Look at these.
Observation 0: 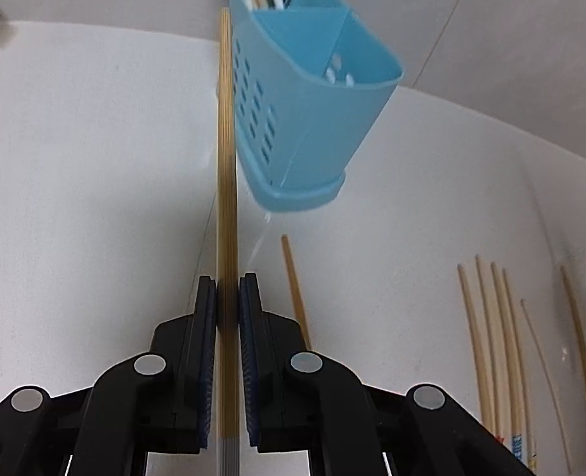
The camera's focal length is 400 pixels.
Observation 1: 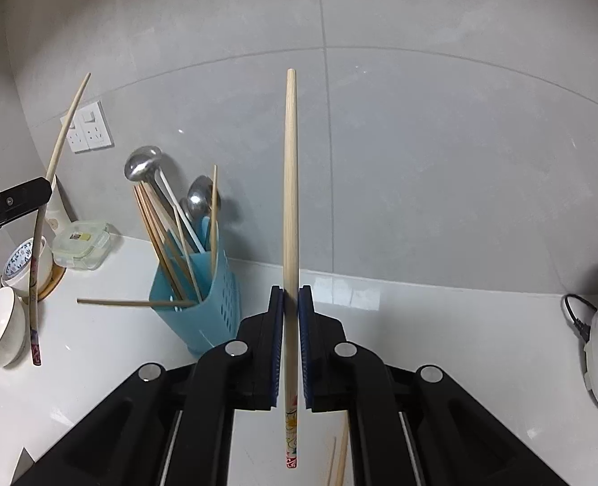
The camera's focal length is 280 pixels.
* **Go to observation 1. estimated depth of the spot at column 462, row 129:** 0.243 m
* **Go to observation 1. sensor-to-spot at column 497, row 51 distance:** 0.171 m
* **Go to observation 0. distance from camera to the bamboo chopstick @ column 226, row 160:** 0.138 m
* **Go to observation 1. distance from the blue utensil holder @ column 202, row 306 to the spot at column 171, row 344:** 0.166 m
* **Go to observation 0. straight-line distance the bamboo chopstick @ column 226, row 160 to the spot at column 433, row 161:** 0.305 m
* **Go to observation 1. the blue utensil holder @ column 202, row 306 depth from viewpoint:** 0.272 m
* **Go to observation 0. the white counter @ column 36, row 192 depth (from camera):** 0.263 m
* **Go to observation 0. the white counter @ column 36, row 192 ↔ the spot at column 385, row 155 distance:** 0.316 m
